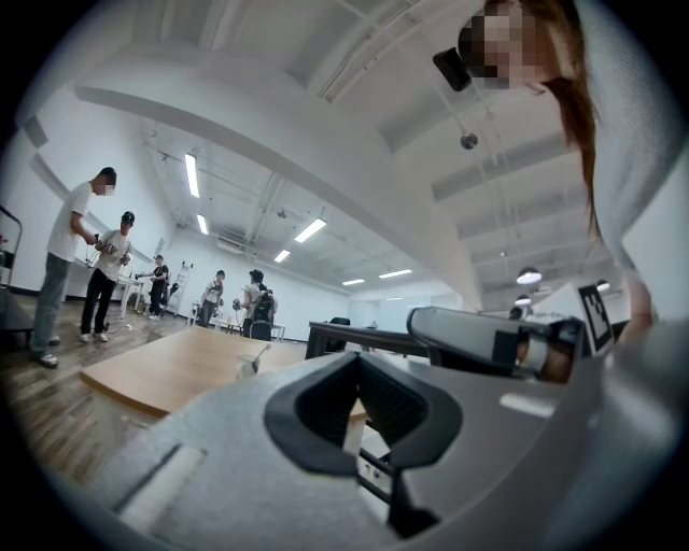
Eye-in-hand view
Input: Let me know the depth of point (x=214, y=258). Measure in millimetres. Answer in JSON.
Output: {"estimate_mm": 3998}
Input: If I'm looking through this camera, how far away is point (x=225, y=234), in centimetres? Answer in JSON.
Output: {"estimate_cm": 412.2}
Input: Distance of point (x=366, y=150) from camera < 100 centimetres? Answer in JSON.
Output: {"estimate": false}
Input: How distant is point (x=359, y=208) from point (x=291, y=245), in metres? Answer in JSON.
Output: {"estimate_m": 4.023}
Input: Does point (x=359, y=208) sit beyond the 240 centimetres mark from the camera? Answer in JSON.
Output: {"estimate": false}
